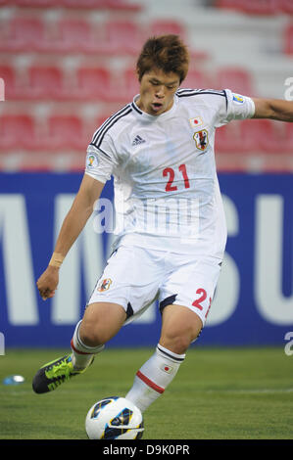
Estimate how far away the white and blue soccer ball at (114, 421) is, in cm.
374.4
